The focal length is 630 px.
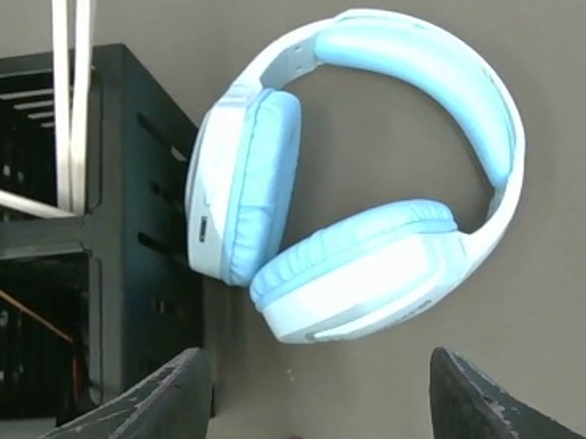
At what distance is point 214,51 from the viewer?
17.99 inches

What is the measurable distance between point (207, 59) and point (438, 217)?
219 millimetres

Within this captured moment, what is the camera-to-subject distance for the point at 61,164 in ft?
1.13

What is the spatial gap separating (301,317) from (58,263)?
122 mm

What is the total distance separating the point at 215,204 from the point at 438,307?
15.4 centimetres

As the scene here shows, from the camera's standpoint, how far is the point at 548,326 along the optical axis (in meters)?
0.37

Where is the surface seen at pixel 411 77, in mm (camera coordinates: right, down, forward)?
(75, -89, 397)

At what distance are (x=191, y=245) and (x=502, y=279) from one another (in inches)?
7.52

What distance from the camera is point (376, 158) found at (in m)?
0.42

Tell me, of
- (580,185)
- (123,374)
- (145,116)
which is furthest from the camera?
(580,185)

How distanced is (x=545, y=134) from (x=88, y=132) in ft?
0.91

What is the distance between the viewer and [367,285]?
1.009 feet

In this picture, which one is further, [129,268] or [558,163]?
[558,163]

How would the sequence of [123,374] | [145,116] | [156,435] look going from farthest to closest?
[145,116] → [123,374] → [156,435]

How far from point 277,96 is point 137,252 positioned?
119 mm

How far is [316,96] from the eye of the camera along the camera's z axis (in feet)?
1.43

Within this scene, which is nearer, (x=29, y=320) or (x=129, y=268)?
(x=129, y=268)

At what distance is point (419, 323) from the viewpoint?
384 millimetres

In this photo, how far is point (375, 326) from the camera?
1.076 ft

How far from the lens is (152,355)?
1.012ft

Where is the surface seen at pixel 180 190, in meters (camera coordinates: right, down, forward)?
(-0.064, -0.016, 0.367)

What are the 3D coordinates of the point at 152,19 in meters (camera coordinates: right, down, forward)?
(-0.101, -0.143, 0.472)

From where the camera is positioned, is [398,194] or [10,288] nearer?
[10,288]
